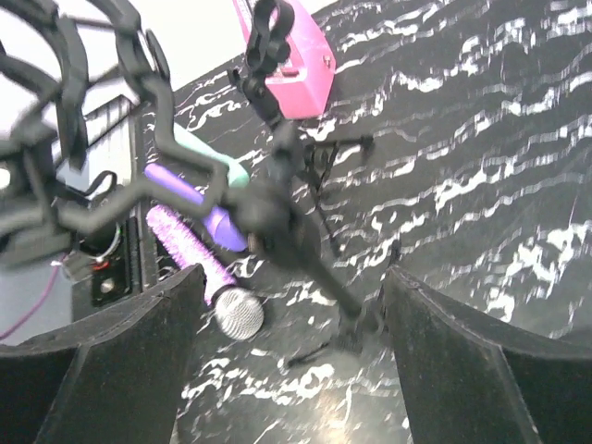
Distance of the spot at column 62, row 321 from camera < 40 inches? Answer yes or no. yes
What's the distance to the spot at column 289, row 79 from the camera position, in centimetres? 47.1 centimetres
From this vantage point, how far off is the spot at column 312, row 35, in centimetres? 46.7 centimetres
